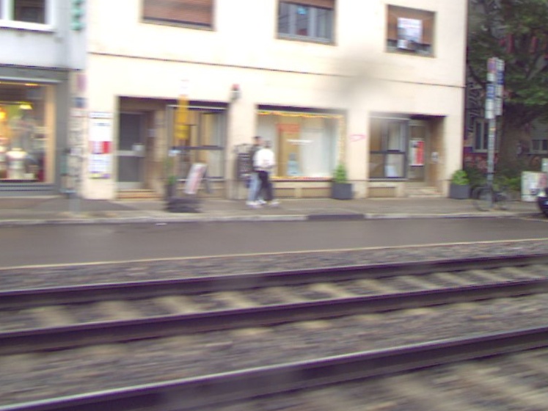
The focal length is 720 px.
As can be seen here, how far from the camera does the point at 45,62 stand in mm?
19026

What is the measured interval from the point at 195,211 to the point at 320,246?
18.2 ft

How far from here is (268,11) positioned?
2124 centimetres

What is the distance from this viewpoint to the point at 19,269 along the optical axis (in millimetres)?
8130

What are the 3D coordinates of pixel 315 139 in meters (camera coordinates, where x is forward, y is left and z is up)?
(23.39, -1.30, 2.06)

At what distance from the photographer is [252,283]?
8089 mm

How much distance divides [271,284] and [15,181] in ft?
41.3

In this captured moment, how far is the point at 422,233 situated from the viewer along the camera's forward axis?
48.0 feet

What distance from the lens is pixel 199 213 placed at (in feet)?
54.1

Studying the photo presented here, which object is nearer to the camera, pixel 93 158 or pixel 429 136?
pixel 93 158

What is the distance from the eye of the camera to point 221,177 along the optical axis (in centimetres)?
2101

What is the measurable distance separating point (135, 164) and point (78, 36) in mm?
3918

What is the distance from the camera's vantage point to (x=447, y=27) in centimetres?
2542

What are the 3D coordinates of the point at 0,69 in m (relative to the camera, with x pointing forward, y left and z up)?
(18.09, 7.09, 3.38)

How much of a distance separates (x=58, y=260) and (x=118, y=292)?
270cm

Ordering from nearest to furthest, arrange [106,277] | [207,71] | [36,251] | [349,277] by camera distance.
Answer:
[106,277] → [349,277] → [36,251] → [207,71]

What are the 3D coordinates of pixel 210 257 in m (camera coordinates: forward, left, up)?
(9.59, 0.86, -0.67)

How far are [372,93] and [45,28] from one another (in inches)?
417

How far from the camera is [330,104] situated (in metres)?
22.7

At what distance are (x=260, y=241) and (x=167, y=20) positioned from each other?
9383mm

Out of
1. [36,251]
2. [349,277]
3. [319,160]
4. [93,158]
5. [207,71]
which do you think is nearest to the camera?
[349,277]

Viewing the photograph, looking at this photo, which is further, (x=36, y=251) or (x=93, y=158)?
(x=93, y=158)

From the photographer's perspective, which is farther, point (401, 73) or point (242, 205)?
point (401, 73)
